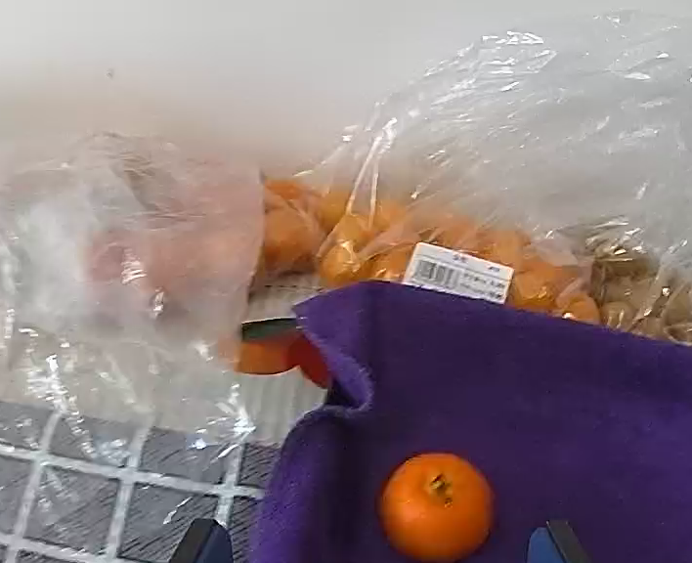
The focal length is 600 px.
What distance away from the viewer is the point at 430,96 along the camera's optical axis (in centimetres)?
33.5

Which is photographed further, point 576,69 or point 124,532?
point 576,69

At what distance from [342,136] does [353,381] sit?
0.211 m

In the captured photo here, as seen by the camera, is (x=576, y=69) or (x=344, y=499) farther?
(x=576, y=69)

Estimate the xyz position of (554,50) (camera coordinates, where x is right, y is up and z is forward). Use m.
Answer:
(0.107, 0.126, 0.291)

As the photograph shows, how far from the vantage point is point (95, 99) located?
0.392 m

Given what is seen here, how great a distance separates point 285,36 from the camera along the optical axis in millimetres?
367

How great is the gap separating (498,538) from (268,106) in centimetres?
30.1

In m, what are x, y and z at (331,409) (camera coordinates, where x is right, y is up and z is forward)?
(-0.005, -0.047, 0.218)

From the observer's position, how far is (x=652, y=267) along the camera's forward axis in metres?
0.340

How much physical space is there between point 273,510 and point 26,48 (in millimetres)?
373

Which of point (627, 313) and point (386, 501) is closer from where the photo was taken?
point (386, 501)

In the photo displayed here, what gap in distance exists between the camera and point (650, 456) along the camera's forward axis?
0.261 metres

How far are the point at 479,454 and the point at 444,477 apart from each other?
58 mm

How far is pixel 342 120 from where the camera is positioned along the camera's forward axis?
39.1 cm

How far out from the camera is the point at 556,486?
245mm

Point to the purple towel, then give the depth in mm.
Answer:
[586, 482], 247 mm

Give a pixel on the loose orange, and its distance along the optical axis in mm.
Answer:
(437,506), 197 mm

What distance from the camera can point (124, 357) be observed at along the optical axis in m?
0.251
